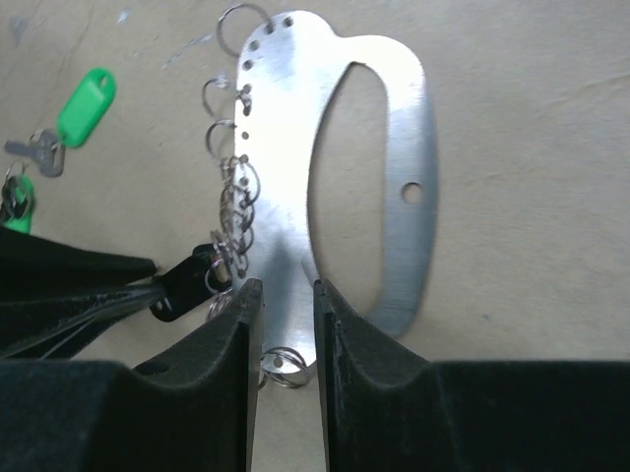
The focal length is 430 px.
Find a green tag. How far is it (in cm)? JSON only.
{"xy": [92, 98], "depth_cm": 22.6}
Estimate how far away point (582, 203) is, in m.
0.142
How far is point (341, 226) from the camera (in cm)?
17.6
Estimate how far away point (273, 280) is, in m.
0.184
